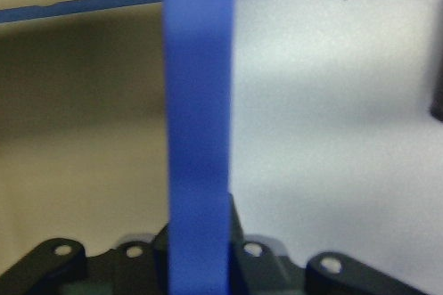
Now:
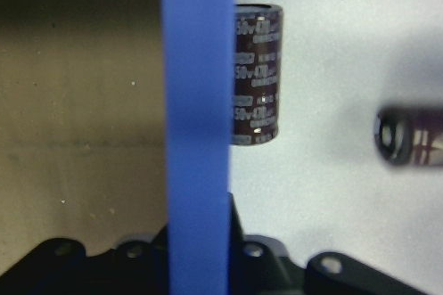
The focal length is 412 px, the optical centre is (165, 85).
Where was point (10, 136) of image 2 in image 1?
hidden
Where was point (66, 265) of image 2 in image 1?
on the gripper
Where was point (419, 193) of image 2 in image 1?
out of view
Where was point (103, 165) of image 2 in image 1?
hidden
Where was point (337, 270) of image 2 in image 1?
on the gripper
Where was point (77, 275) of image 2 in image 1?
on the gripper
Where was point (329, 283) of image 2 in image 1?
on the gripper
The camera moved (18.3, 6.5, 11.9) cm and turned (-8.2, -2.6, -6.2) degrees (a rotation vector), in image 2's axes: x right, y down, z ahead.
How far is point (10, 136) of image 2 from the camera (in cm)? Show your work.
Match in image 1: hidden, so can't triangulate
Depth ≈ 26.2 cm
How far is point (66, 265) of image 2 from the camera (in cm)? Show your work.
Match in image 1: it moves with the camera, so can't triangulate
Depth ≈ 10.6 cm
